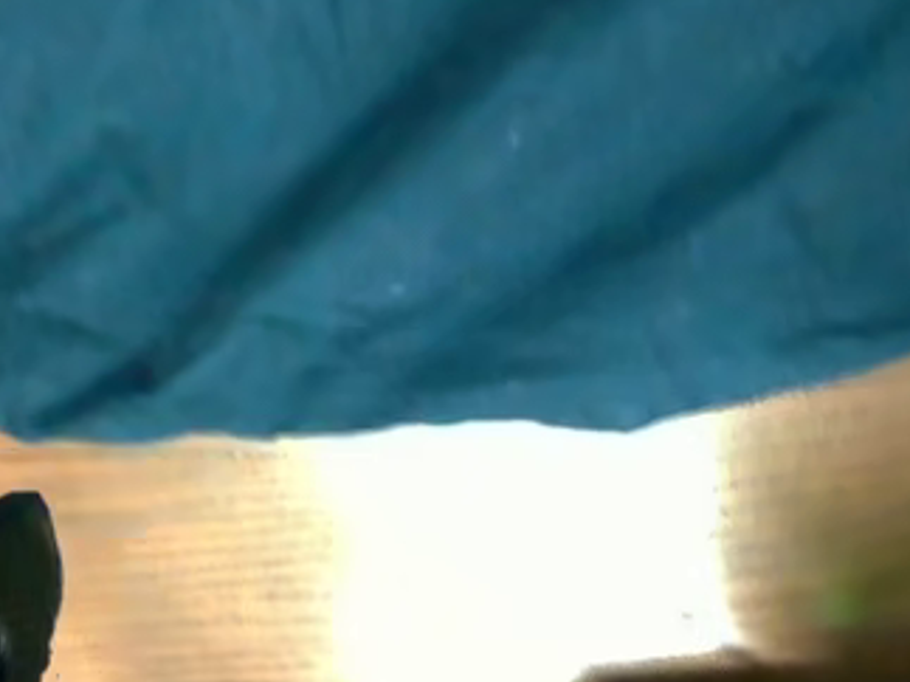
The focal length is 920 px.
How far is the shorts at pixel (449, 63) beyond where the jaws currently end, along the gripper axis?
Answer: 17.4 cm.
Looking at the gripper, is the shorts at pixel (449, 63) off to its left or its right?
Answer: Left.
